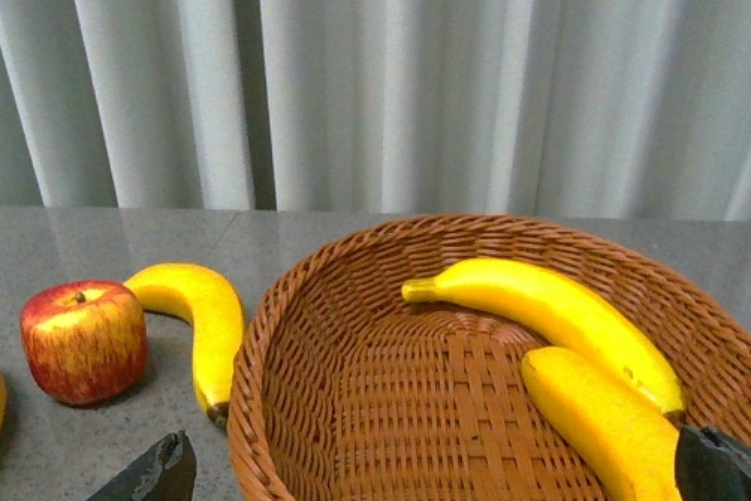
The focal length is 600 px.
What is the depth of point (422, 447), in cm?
30.9
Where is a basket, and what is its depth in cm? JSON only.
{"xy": [403, 471], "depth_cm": 29.4}
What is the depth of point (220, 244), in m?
0.563
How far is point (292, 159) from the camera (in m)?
0.625
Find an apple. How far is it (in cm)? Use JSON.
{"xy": [84, 326], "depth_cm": 33.2}
